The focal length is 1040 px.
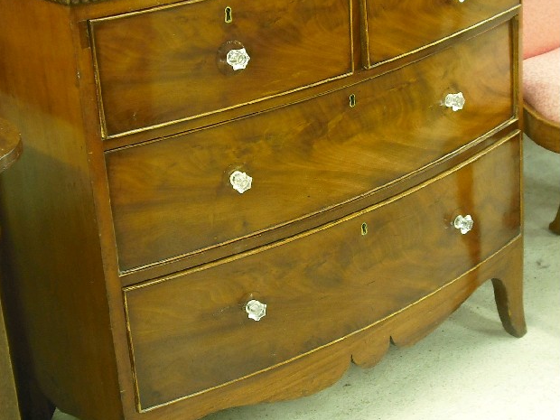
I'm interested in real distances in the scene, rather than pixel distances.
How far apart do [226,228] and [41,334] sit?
453 mm

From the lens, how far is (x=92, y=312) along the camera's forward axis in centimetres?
169

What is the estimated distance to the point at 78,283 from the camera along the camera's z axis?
5.56 feet

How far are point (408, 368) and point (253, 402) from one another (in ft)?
1.80

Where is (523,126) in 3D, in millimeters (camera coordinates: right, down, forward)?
(536, -184, 2314)

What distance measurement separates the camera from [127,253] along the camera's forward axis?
1608mm

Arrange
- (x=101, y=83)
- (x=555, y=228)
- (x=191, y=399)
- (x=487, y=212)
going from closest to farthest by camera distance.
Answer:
(x=101, y=83), (x=191, y=399), (x=487, y=212), (x=555, y=228)

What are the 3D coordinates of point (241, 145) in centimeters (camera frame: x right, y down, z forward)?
(-6, -10, 165)

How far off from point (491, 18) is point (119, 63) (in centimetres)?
82

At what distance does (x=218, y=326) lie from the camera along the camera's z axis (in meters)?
1.74

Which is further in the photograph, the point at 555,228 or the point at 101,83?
the point at 555,228

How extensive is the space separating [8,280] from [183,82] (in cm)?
61

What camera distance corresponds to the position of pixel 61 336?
5.97 ft

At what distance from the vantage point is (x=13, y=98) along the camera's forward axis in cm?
168

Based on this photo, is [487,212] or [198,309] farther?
[487,212]

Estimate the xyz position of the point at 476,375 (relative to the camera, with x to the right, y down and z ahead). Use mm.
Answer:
(418, 352, 2244)

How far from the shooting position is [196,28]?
1.53 m

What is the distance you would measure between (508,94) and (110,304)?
0.95 metres

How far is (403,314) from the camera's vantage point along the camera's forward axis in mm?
2021

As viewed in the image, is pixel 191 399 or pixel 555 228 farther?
pixel 555 228

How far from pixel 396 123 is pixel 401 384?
0.64 meters

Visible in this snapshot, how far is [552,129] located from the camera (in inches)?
90.4

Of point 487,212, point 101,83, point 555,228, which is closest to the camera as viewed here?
point 101,83
